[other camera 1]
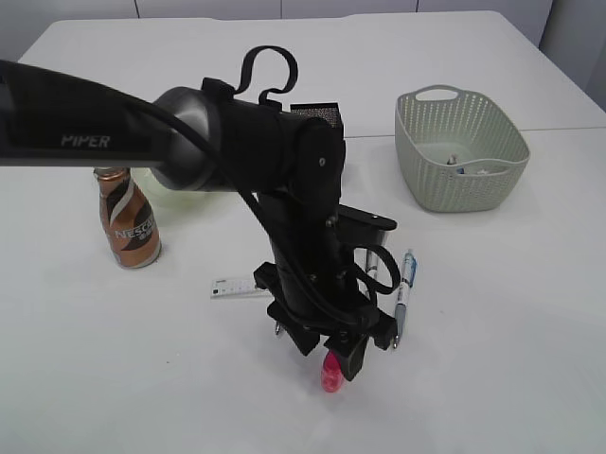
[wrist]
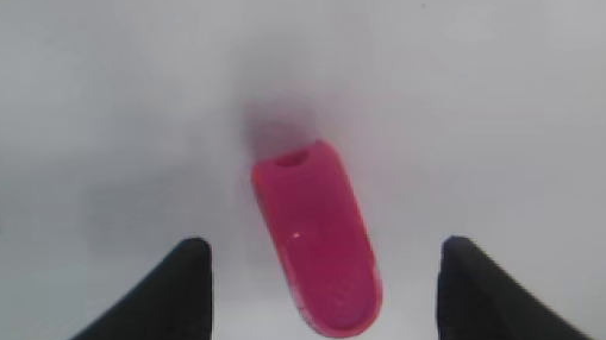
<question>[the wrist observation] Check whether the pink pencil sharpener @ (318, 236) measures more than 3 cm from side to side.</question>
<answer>no</answer>
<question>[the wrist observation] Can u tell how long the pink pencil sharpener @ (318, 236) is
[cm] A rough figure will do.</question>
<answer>4 cm</answer>
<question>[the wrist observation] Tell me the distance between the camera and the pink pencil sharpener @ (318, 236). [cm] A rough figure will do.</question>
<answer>12 cm</answer>
